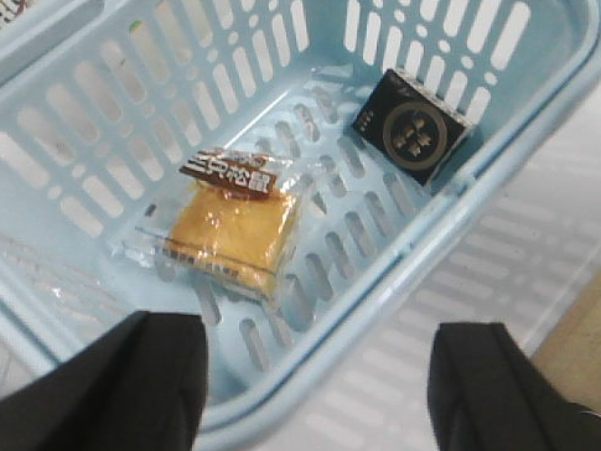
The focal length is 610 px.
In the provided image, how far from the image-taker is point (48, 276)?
1.080 ft

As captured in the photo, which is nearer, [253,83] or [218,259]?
[218,259]

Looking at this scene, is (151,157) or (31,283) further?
(151,157)

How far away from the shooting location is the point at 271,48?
1.471 ft

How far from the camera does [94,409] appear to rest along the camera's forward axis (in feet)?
0.282

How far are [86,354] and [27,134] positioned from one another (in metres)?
0.272

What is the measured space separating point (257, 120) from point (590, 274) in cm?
27.4

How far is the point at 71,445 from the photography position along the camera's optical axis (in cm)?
7.9

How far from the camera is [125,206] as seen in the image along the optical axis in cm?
43.8

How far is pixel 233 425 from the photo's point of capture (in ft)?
0.749

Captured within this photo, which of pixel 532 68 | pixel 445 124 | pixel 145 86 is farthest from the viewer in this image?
pixel 445 124

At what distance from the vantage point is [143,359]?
10.2 cm

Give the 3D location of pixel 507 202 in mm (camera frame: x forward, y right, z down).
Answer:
(452, 156, -17)

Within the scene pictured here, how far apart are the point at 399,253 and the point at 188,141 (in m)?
0.242

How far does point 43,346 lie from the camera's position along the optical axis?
0.245 metres

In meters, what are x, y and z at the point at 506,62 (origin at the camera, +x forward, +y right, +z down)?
(0.363, 0.124, -0.098)

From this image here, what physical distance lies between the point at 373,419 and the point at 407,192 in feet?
0.534

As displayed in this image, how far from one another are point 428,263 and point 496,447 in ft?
0.575

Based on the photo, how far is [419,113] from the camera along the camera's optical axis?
420mm

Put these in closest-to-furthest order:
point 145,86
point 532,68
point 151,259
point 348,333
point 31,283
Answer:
point 348,333 → point 31,283 → point 532,68 → point 145,86 → point 151,259

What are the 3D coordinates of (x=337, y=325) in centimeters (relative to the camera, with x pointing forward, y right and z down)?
(24.2, 1.5, 4.0)

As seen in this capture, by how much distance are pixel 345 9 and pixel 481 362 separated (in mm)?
388

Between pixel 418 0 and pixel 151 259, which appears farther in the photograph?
pixel 151 259
